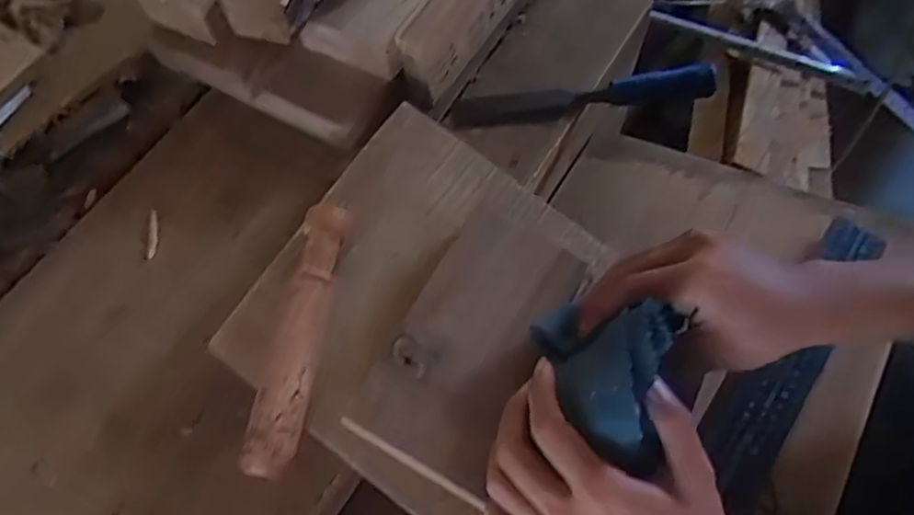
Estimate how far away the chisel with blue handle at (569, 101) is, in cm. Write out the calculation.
Endpoints: (450, 118), (716, 79)
True size ≈ 22.4 cm
Apparent size = √((716 − 450)² + (118 − 79)²) = 269 px
Focal length ≈ 670 px
Distance from the camera = focal length × true size ÷ apparent size = 670 × 22.4 ÷ 269 = 55.8 cm
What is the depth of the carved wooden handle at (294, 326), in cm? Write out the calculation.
Endpoints: (336, 206), (261, 477)
True size ≈ 18.1 cm
Apparent size = √((336 − 261)² + (477 − 206)²) = 281 px
Distance from the camera = focal length × true size ÷ apparent size = 670 × 18.1 ÷ 281 = 43.2 cm
